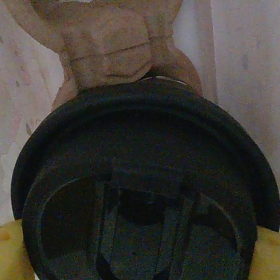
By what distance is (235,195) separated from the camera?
7.6 cm

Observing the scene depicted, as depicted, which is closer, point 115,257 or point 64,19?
point 115,257

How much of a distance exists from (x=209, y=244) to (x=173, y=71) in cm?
7.7

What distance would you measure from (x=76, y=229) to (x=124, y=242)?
0.046 ft

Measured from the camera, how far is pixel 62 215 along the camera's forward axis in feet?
0.27

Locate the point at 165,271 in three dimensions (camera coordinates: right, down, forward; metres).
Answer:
(0.008, 0.039, 0.086)

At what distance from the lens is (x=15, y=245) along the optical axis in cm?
7.9

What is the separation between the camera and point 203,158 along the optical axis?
0.263 feet

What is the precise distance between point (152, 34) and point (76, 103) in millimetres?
53

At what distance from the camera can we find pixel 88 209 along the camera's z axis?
0.265 feet

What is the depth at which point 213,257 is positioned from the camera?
83mm

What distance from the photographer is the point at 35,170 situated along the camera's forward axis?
0.313ft

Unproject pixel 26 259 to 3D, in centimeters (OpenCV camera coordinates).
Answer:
(-3.4, 3.5, 8.6)

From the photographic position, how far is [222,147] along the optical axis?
89 mm

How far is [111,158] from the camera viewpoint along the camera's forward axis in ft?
0.24

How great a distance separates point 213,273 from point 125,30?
0.291 ft

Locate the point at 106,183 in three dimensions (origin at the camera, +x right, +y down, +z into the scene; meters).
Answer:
(-0.009, 0.011, 0.077)

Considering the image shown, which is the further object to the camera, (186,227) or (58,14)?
(58,14)

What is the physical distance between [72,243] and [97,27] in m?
0.07

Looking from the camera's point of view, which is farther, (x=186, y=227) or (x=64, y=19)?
(x=64, y=19)

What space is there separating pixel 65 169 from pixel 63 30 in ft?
0.18
